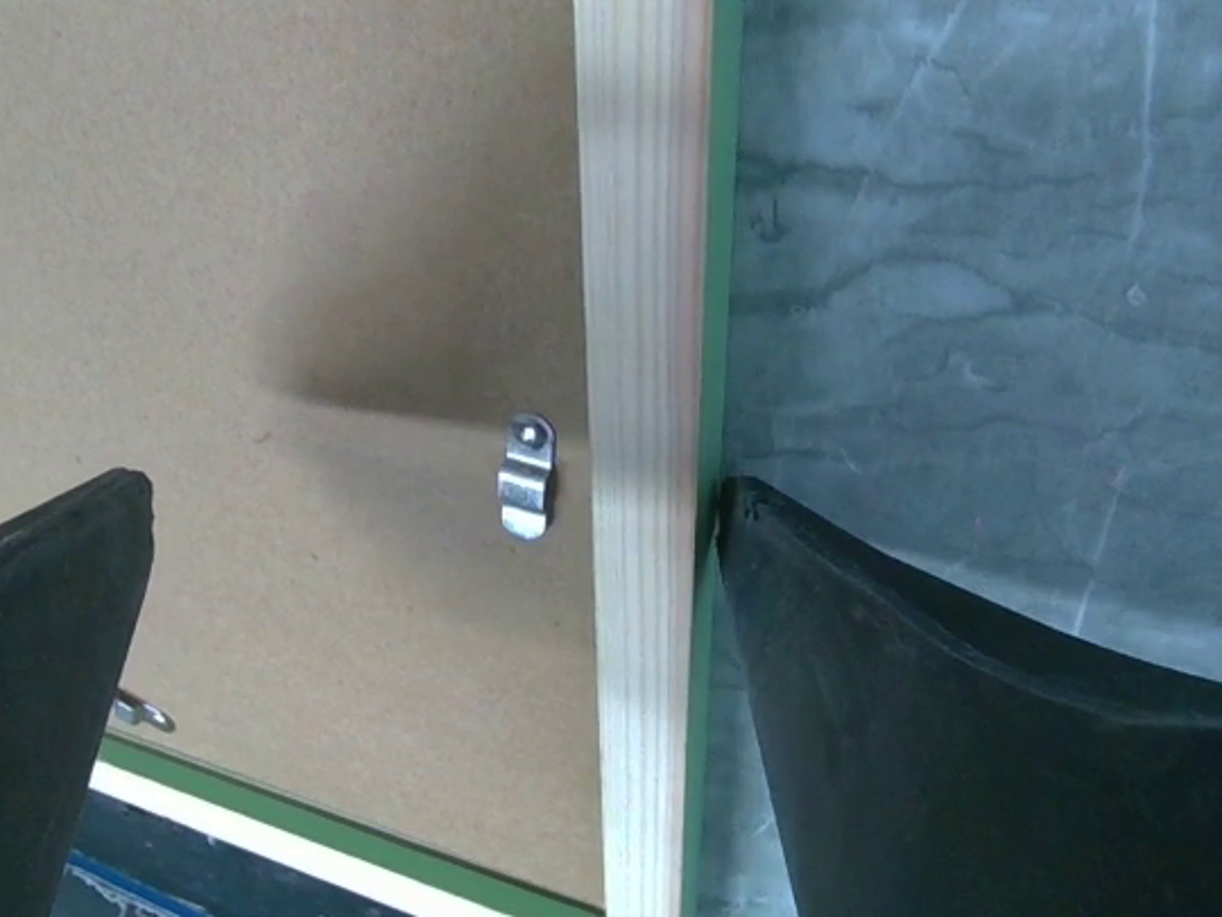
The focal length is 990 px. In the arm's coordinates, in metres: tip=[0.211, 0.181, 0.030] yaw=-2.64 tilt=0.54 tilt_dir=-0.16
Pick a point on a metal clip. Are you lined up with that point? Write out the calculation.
Metal clip: pixel (526, 476)
Where the gripper would land: (469, 444)
Gap right in the image ≈ 0.010 m
Gap up in the image ≈ -0.002 m
Image right, in the arm's axes = (cos(yaw), sin(yaw)) = (cos(-2.64), sin(-2.64)) = (-0.877, -0.481)
Image up, in the arm's axes = (-sin(yaw), cos(yaw)) = (0.481, -0.877)
Move = gap right × image right + gap up × image up = 0.010 × (-0.877, -0.481) + (-0.002) × (0.481, -0.877) = (-0.010, -0.003) m
Goal = tip + move = (0.211, 0.181) + (-0.010, -0.003) = (0.201, 0.178) m
Distance to move = √((-0.010)² + (-0.003)²) = 0.010 m
Lined up (within 0.02 m)? 0.010 < 0.02, so yes
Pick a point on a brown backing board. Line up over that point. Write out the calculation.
Brown backing board: pixel (32, 164)
Where the gripper would land: (469, 444)
Gap right in the image ≈ -0.083 m
Gap up in the image ≈ 0.036 m
Image right, in the arm's axes = (cos(yaw), sin(yaw)) = (cos(-2.64), sin(-2.64)) = (-0.877, -0.481)
Image up, in the arm's axes = (-sin(yaw), cos(yaw)) = (0.481, -0.877)
Move = gap right × image right + gap up × image up = -0.083 × (-0.877, -0.481) + 0.036 × (0.481, -0.877) = (0.090, 0.008) m
Goal = tip + move = (0.211, 0.181) + (0.090, 0.008) = (0.301, 0.189) m
Distance to move = √(0.090² + 0.008²) = 0.090 m
Lined up to begin with (within 0.02 m)? 0.090 ≥ 0.02, so no
